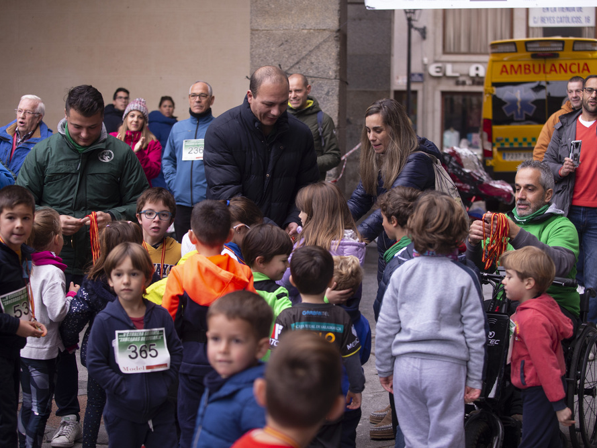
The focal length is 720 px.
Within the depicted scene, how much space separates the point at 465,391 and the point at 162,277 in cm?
184

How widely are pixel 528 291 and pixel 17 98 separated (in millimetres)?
7939

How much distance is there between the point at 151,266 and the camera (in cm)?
331

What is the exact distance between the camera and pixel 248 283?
326 cm

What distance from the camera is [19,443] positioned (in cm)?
375

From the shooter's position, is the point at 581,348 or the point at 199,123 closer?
the point at 581,348

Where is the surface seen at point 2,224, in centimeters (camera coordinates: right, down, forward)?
(-139, 0, 339)

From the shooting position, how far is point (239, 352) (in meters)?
2.26

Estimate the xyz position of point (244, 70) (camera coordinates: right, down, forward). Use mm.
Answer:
(-694, -1978, 9308)

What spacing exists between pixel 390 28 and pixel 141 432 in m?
8.32

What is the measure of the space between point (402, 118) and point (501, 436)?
74.3 inches

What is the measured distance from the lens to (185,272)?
10.7 ft

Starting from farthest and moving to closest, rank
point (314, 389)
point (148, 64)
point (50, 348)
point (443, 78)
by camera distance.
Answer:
point (443, 78), point (148, 64), point (50, 348), point (314, 389)

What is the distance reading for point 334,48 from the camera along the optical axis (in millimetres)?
7280

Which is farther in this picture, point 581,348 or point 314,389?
point 581,348

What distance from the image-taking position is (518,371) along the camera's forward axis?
131 inches

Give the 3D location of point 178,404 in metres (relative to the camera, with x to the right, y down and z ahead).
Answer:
(-0.56, 0.85, 3.37)

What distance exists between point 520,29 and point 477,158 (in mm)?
15968

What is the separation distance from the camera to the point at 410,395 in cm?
305

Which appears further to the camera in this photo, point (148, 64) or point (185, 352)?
point (148, 64)

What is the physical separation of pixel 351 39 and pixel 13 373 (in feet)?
26.1

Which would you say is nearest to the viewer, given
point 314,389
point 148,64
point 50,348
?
point 314,389

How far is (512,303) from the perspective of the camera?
3.76 m
